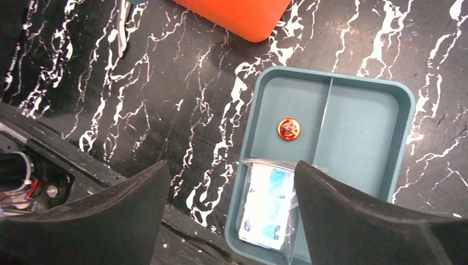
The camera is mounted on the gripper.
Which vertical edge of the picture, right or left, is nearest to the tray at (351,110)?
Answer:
right
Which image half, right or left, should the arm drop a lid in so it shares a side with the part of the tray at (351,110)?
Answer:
right
